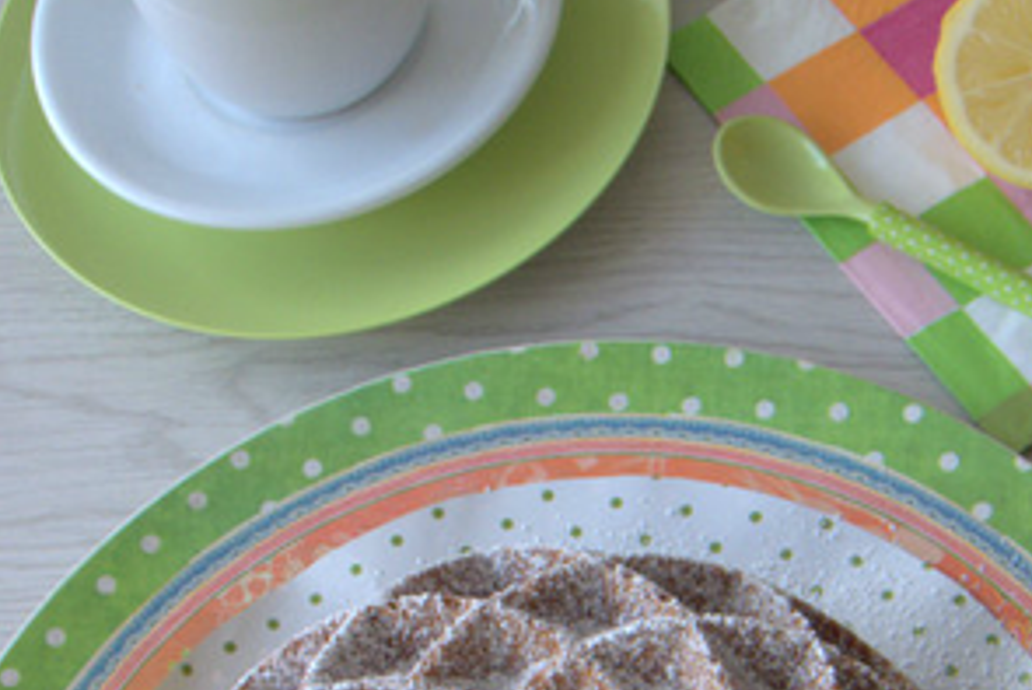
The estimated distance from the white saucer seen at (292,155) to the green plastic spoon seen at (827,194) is 5.9 in.
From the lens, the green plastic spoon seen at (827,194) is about 32.2 in away.
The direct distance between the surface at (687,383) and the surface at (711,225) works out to 2.2 in.
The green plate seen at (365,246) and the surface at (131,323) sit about 2.9 in from each other.
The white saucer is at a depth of 31.9 in.
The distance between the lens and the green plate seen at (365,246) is 32.3 in.
